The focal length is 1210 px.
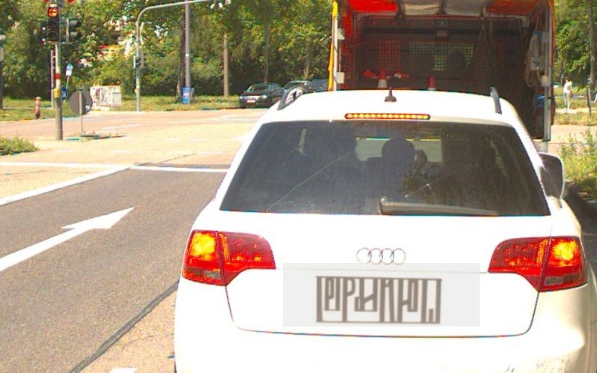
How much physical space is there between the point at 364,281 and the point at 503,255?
1.65ft

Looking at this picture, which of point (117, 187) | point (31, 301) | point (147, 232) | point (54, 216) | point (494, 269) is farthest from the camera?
point (117, 187)

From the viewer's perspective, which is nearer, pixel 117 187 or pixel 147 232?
pixel 147 232

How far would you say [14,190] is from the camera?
16899mm

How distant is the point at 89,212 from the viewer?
1404cm

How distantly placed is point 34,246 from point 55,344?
414cm

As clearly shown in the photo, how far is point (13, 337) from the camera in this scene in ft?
24.1

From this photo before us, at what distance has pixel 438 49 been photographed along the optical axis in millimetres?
14881

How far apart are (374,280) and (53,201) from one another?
36.9 ft

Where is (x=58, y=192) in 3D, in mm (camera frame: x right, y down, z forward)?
(-3146, 60, 16391)

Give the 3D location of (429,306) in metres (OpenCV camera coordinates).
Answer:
(0.47, 0.41, 4.38)

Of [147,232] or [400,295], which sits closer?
[400,295]

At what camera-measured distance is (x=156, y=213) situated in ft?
45.0

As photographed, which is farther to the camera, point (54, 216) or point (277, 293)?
point (54, 216)

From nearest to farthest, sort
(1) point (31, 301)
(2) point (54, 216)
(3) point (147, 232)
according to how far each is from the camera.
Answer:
1. (1) point (31, 301)
2. (3) point (147, 232)
3. (2) point (54, 216)

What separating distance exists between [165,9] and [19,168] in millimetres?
54876

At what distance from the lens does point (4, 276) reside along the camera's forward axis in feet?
31.3

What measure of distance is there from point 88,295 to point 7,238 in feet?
11.3

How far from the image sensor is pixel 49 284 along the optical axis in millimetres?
9080

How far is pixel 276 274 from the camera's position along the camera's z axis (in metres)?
4.42

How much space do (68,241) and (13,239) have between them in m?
0.55

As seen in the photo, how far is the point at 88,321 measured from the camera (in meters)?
7.70

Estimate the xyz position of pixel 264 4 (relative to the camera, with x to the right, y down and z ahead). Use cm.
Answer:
(-223, -1143, 7951)
